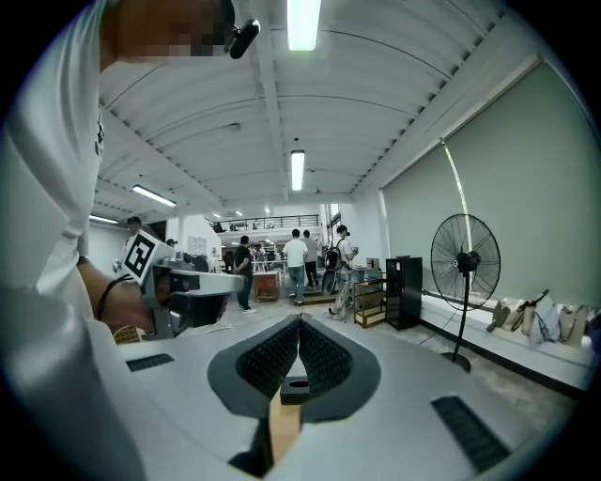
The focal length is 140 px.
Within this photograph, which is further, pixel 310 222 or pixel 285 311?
pixel 310 222

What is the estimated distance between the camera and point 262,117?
1379 mm

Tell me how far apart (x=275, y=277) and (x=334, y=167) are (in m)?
2.953

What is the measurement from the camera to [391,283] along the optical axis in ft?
6.304

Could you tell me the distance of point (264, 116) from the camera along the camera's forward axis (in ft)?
4.497

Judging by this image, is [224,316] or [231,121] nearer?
[231,121]

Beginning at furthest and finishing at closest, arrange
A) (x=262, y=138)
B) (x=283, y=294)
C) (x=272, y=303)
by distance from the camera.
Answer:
(x=283, y=294)
(x=272, y=303)
(x=262, y=138)

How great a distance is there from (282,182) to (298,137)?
3.739 feet

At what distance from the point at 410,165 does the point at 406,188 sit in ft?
1.368

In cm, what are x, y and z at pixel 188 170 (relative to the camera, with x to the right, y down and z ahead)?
(-216.8, -138.7, 206.5)

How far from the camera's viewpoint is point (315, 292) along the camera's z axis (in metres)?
3.584

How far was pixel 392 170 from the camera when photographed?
2218mm

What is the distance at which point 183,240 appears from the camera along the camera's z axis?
3652 mm

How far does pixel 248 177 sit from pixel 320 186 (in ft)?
5.916

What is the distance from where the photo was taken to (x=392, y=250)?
275.7 centimetres

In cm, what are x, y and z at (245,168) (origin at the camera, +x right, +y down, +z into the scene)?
(-109.6, -144.5, 242.6)

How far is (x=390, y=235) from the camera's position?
9.180ft
